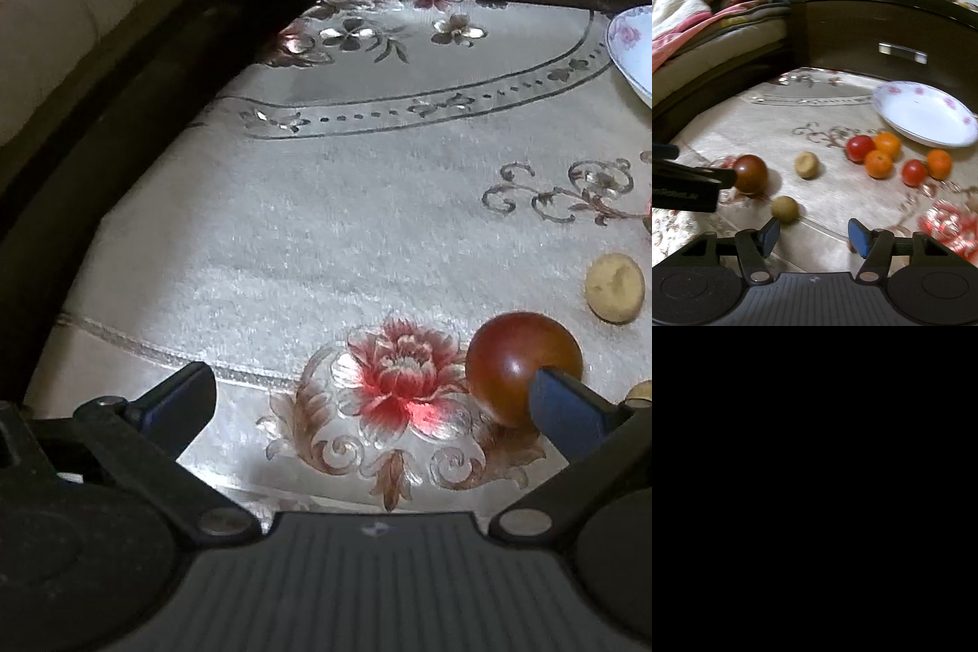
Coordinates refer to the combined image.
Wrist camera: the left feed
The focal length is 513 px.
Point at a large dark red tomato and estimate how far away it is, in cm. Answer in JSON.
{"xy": [521, 365], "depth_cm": 16.0}
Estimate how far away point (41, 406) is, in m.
0.175
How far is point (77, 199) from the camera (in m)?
0.213
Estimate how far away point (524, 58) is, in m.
0.339
